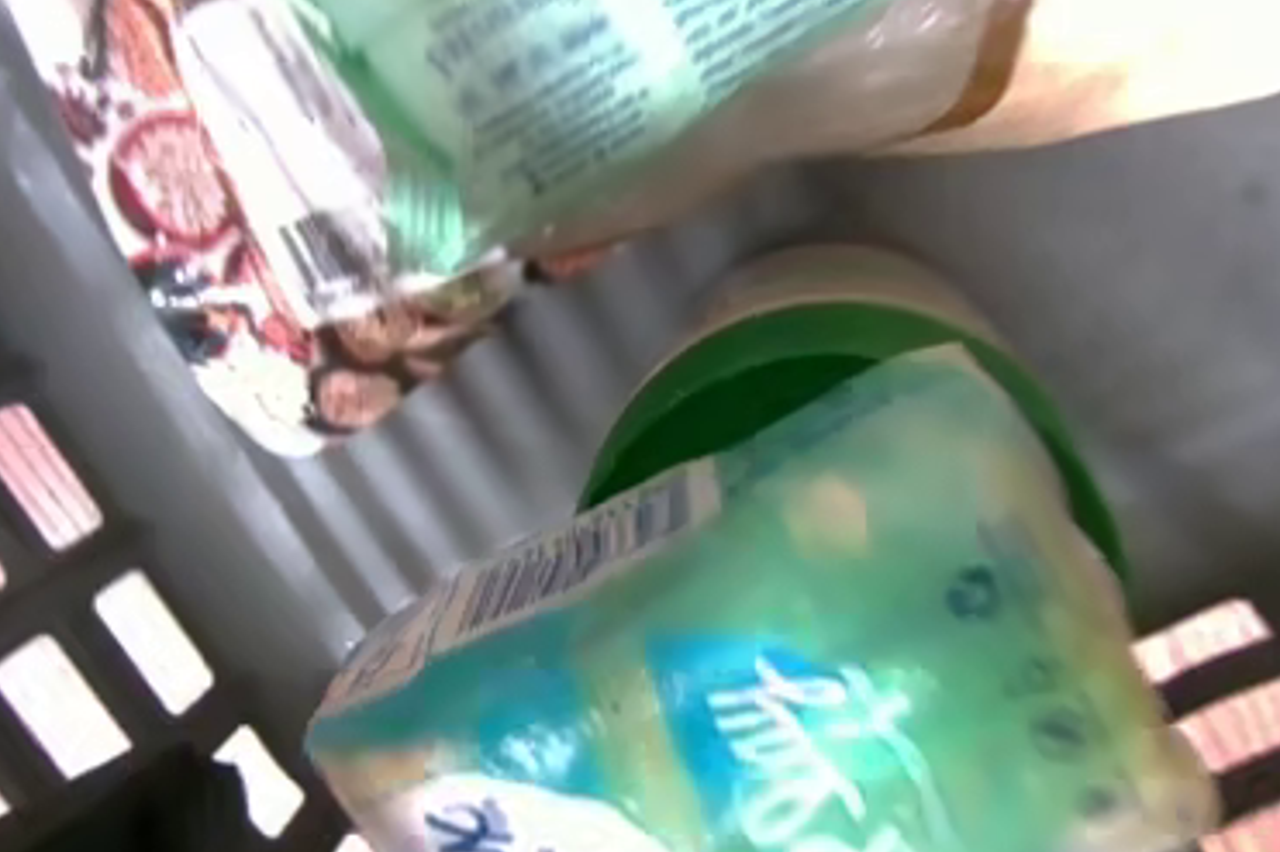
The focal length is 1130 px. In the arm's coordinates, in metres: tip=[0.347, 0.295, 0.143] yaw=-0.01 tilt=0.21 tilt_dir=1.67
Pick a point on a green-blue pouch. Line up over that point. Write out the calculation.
Green-blue pouch: at (757, 719)
Going straight down, the gripper lands at: (750, 767)
Error right in the picture ~ 0.000 m
Error up in the picture ~ 0.004 m
Picture right, in the arm's axes = (cos(yaw), sin(yaw)) = (cos(-0.01), sin(-0.01)) = (1.000, -0.010)
Picture up, in the arm's axes = (-sin(yaw), cos(yaw)) = (0.010, 1.000)
Move = error right * picture right + error up * picture up = 0.000 * (1.000, -0.010) + 0.004 * (0.010, 1.000) = (0.000, 0.004) m
New position = tip + move = (0.347, 0.295) + (0.000, 0.004) = (0.347, 0.299) m
Distance to move = sqrt(0.000**2 + 0.004**2) = 0.004 m
Lined up to begin with (within 0.02 m)? 0.004 < 0.02, so yes
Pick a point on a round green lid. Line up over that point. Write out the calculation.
Round green lid: at (757, 377)
Going straight down, the gripper lands at: (750, 767)
Error right in the picture ~ -0.001 m
Error up in the picture ~ 0.029 m
Picture right, in the arm's axes = (cos(yaw), sin(yaw)) = (cos(-0.01), sin(-0.01)) = (1.000, -0.010)
Picture up, in the arm's axes = (-sin(yaw), cos(yaw)) = (0.010, 1.000)
Move = error right * picture right + error up * picture up = -0.001 * (1.000, -0.010) + 0.029 * (0.010, 1.000) = (-0.001, 0.029) m
New position = tip + move = (0.347, 0.295) + (-0.001, 0.029) = (0.346, 0.324) m
Distance to move = sqrt((-0.001)**2 + 0.029**2) = 0.029 m
Lined up to begin with (within 0.02 m)? 0.029 >= 0.02, so no
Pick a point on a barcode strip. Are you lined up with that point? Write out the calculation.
Barcode strip: at (529, 588)
Going straight down, the gripper lands at: (750, 767)
Error right in the picture ~ -0.023 m
Error up in the picture ~ 0.011 m
Picture right, in the arm's axes = (cos(yaw), sin(yaw)) = (cos(-0.01), sin(-0.01)) = (1.000, -0.010)
Picture up, in the arm's axes = (-sin(yaw), cos(yaw)) = (0.010, 1.000)
Move = error right * picture right + error up * picture up = -0.023 * (1.000, -0.010) + 0.011 * (0.010, 1.000) = (-0.023, 0.011) m
New position = tip + move = (0.347, 0.295) + (-0.023, 0.011) = (0.324, 0.306) m
Distance to move = sqrt((-0.023)**2 + 0.011**2) = 0.025 m
Lined up (within 0.02 m)? 0.025 >= 0.02, so no
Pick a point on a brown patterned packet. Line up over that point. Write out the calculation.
Brown patterned packet: at (201, 167)
Going straight down, the gripper lands at: (750, 767)
Error right in the picture ~ -0.092 m
Error up in the picture ~ 0.048 m
Picture right, in the arm's axes = (cos(yaw), sin(yaw)) = (cos(-0.01), sin(-0.01)) = (1.000, -0.010)
Picture up, in the arm's axes = (-sin(yaw), cos(yaw)) = (0.010, 1.000)
Move = error right * picture right + error up * picture up = -0.092 * (1.000, -0.010) + 0.048 * (0.010, 1.000) = (-0.092, 0.049) m
New position = tip + move = (0.347, 0.295) + (-0.092, 0.049) = (0.255, 0.344) m
Distance to move = sqrt((-0.092)**2 + 0.049**2) = 0.104 m
Lined up to begin with (within 0.02 m)? 0.104 >= 0.02, so no
